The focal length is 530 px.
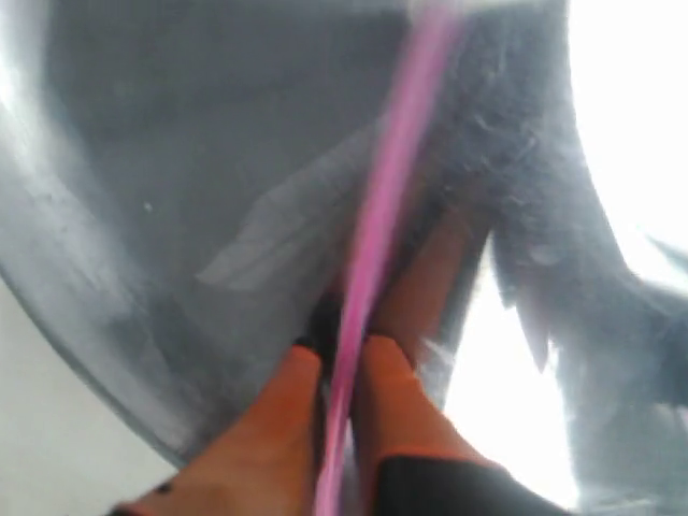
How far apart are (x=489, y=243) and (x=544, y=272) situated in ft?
0.04

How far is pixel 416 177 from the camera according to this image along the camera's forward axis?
0.11 metres

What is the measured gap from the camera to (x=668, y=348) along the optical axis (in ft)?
0.36

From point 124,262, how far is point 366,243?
0.206 ft

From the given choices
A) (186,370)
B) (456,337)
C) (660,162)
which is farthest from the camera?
(186,370)

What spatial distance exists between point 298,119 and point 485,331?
0.202ft

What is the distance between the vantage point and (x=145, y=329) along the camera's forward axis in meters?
0.14

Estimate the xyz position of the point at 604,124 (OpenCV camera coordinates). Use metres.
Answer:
(0.048, -0.021, 0.098)

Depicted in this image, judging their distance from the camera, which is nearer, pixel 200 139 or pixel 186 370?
pixel 200 139

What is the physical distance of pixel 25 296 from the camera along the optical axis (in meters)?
0.14

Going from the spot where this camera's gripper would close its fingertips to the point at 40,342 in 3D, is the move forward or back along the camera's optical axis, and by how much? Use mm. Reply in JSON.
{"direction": "forward", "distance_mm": 29}

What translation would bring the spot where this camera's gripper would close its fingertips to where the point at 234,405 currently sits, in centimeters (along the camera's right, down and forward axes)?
(-2.8, 1.3, 1.9)

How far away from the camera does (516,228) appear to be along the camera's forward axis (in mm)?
109

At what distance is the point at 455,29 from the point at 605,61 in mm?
27

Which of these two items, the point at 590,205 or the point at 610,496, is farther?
the point at 610,496

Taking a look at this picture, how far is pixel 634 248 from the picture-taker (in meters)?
0.10

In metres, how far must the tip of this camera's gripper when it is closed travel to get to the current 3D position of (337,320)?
0.01

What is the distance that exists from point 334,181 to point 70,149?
0.210ft

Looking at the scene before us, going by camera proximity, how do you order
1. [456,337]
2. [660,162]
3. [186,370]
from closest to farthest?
[660,162] → [456,337] → [186,370]

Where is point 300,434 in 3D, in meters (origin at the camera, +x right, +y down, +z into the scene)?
(-0.006, 0.029, 0.078)

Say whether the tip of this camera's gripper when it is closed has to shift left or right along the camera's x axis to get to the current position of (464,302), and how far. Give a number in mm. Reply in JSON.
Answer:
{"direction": "right", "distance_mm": 27}

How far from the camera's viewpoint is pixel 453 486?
0.06 metres

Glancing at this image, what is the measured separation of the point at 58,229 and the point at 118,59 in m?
0.05

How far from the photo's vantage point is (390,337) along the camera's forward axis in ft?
0.40

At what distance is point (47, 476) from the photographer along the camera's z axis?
16.9 cm

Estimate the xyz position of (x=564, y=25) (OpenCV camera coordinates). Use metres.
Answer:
(0.039, -0.037, 0.093)

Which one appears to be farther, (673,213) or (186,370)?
(186,370)
